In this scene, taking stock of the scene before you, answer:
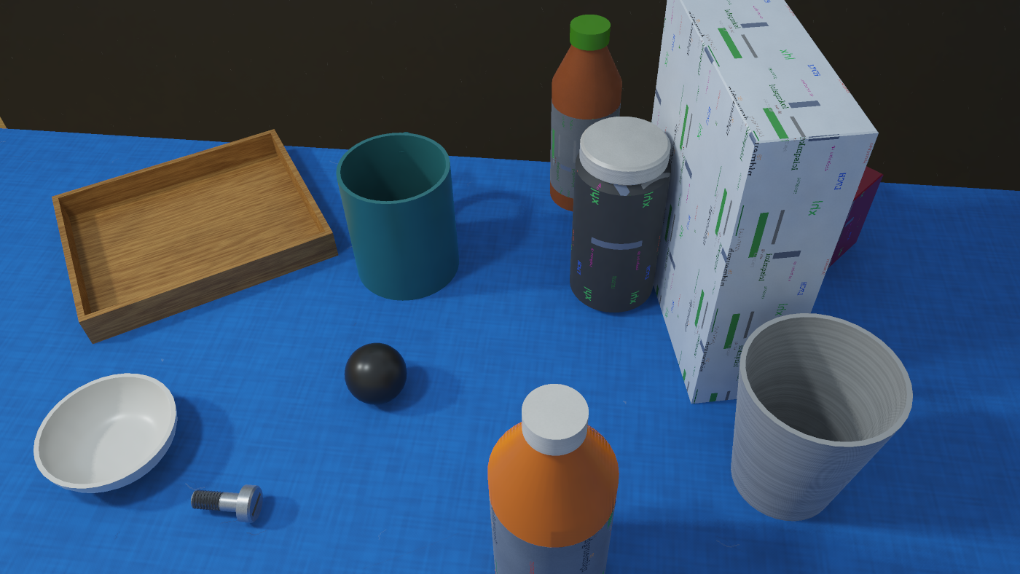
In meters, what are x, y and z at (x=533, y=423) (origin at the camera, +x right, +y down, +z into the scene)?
(0.010, 0.060, 0.356)

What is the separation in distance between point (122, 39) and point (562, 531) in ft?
3.45

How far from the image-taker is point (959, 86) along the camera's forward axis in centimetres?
102.3

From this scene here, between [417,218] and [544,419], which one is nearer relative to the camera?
[544,419]

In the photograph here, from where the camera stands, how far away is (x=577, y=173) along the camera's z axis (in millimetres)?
548

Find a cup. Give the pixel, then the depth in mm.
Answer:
(816,399), 510 mm

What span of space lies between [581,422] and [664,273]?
0.27 metres

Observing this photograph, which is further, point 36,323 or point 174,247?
point 174,247

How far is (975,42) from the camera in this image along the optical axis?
0.98 metres

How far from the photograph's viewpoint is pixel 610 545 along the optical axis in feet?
1.62

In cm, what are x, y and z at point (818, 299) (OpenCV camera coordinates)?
(24.0, 1.0, 62.7)

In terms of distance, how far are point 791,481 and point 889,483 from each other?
4.07 inches

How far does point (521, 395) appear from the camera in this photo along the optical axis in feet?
1.87

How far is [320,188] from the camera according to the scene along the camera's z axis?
0.73 metres

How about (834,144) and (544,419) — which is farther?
(834,144)

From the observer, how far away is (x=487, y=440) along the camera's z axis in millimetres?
546

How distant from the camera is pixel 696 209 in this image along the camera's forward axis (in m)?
0.51

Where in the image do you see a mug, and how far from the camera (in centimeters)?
[402,230], 58.2 centimeters

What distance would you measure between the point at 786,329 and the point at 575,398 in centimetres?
17.8
